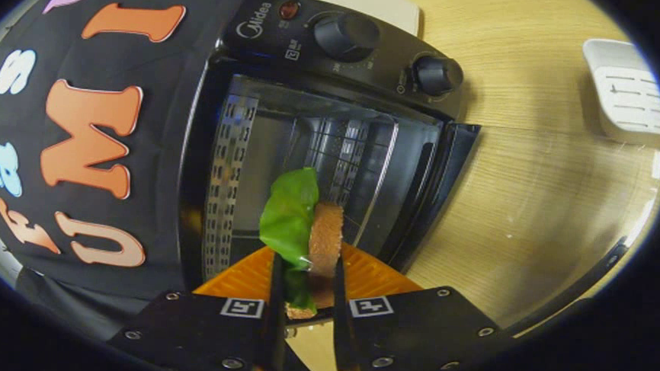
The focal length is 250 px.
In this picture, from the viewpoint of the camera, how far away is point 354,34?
11.2cm

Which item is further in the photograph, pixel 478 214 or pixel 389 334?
pixel 478 214

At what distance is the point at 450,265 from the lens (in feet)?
0.56

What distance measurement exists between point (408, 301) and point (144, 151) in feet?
2.04

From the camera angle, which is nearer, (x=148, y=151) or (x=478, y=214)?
(x=478, y=214)

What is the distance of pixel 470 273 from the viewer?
15.3 cm

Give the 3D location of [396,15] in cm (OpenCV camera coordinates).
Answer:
(8.2, -21.4, 21.1)

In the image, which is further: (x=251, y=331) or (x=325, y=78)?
(x=325, y=78)

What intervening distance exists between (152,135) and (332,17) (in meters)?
0.54

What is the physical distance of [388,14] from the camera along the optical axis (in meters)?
0.21

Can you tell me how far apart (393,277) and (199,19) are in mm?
655

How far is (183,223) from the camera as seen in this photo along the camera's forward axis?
0.14m

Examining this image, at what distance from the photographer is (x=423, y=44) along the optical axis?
0.482 feet

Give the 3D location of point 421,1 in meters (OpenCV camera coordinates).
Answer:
(0.124, -0.254, 0.210)

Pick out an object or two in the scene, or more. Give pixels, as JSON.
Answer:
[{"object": "light wooden table", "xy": [537, 180]}, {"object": "white box", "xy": [630, 97]}]

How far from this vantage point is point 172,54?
1.334 ft

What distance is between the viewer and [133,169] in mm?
469

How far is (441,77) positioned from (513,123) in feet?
0.21
